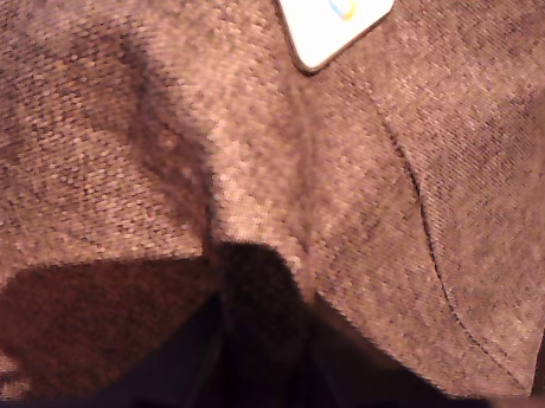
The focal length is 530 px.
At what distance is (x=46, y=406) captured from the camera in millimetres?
59

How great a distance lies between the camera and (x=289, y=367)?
0.347 feet

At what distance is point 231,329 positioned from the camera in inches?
4.10

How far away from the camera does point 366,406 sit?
7.7cm

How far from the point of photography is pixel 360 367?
0.09 m

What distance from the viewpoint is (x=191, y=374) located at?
8.8 cm

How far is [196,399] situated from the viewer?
8.3 centimetres

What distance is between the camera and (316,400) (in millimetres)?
101
